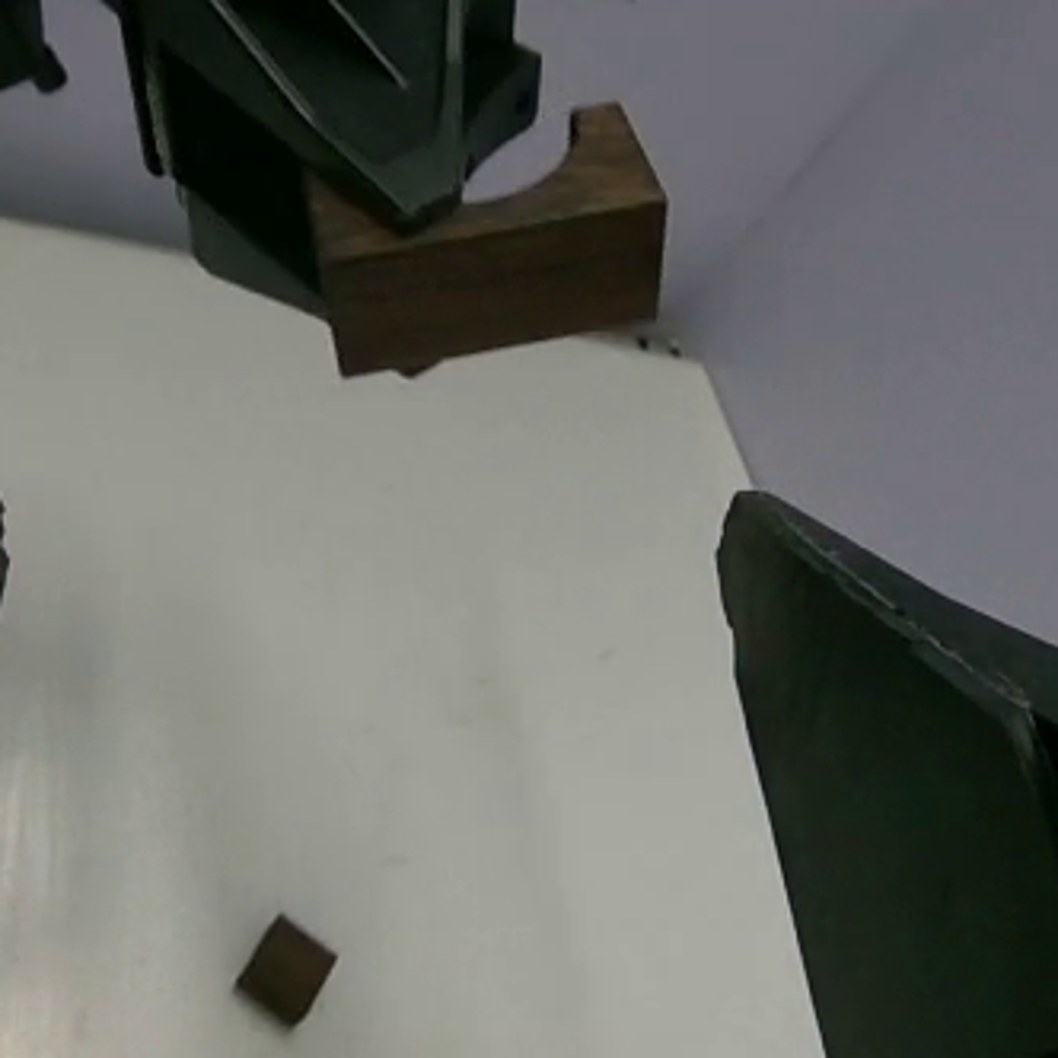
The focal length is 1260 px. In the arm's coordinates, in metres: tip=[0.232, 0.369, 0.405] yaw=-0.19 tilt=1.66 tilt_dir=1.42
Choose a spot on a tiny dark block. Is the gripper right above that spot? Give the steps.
Tiny dark block: at (288, 973)
Spot straight below the gripper: below the picture
Offset right in the picture ≈ 0.120 m
Offset up in the picture ≈ 0.089 m
Picture right, in the arm's axes = (cos(yaw), sin(yaw)) = (cos(-0.19), sin(-0.19)) = (0.982, -0.189)
Picture up, in the arm's axes = (-sin(yaw), cos(yaw)) = (0.189, 0.982)
Move = offset right · picture right + offset up · picture up = 0.120 · (0.982, -0.189) + 0.089 · (0.189, 0.982) = (0.135, 0.065) m
New position = tip + move = (0.232, 0.369) + (0.135, 0.065) = (0.367, 0.434) m
Length of the move = √(0.135² + 0.065²) = 0.150 m
Lined up (within 0.02 m)? 0.150 ≥ 0.02, so no
